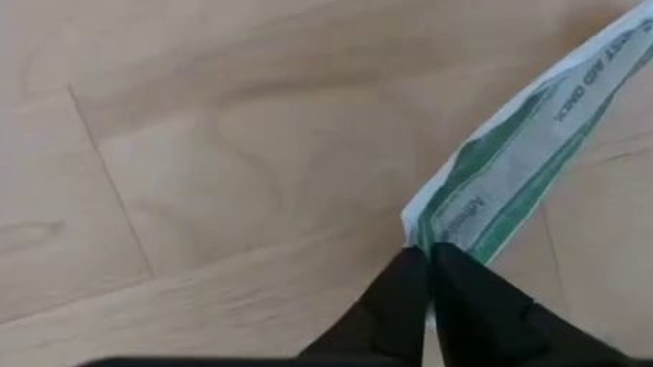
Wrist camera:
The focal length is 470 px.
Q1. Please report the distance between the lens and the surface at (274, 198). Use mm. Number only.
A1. 110

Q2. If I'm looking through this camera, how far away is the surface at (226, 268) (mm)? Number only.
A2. 113

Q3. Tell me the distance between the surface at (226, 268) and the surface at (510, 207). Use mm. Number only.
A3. 69

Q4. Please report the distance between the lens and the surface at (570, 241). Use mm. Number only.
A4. 105

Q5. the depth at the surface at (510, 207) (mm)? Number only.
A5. 106

